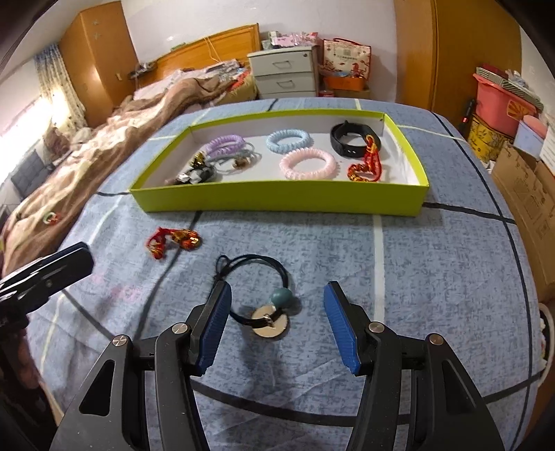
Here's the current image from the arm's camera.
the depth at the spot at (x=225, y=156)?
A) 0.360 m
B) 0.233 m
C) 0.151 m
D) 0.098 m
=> B) 0.233 m
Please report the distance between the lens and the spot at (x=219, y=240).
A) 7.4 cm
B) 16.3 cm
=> B) 16.3 cm
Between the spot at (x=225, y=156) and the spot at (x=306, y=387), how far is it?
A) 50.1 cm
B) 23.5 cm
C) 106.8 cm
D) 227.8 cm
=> B) 23.5 cm
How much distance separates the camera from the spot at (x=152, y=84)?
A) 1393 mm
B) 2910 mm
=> A) 1393 mm
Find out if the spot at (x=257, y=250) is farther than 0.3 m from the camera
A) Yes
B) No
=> B) No
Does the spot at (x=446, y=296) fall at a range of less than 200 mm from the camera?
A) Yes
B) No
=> A) Yes
